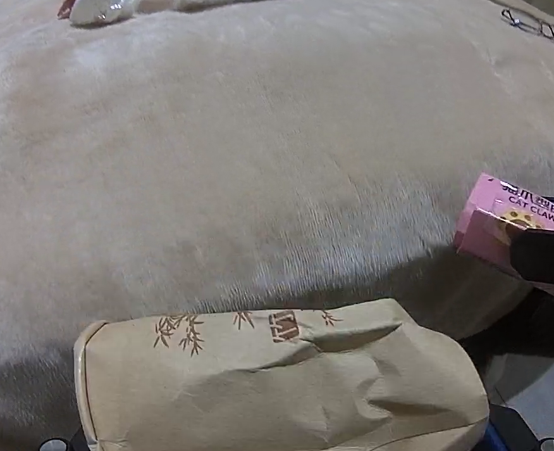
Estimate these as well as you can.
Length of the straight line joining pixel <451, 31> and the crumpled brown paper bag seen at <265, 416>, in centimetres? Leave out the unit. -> 34.3
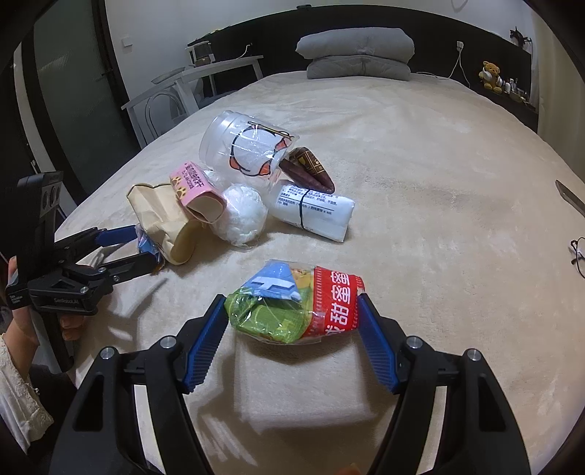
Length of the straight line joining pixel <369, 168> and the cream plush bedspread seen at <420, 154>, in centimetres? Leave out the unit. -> 9.3
